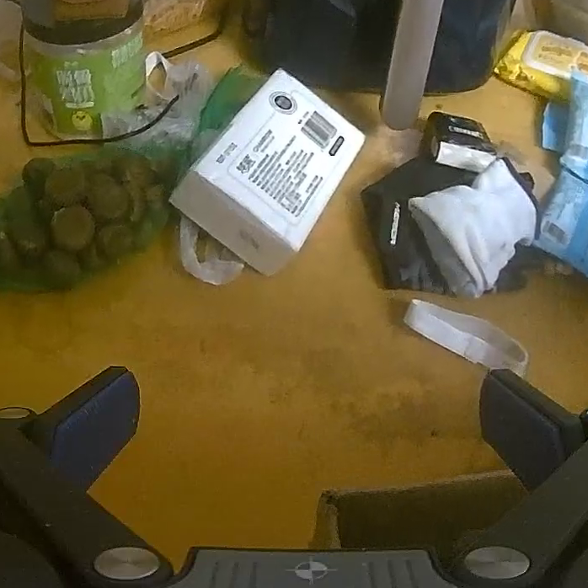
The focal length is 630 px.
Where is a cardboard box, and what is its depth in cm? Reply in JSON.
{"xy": [401, 505], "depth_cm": 18.4}
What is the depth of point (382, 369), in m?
0.387
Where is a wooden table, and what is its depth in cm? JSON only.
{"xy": [271, 387], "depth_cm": 37.0}
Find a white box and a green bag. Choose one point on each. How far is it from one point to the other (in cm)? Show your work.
White box: pixel (269, 170), depth ~ 40.0 cm
Green bag: pixel (62, 219), depth ~ 37.6 cm
Difference in the image plane ~ 13.4 cm
Depth difference = 40.0 - 37.6 = 2.4 cm
Straight-line distance = sqrt(difference in the image plane**2 + depth difference**2) = sqrt(13.4**2 + 2.4**2) = 13.6 cm
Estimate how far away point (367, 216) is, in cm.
45.1
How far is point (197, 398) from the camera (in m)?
0.358
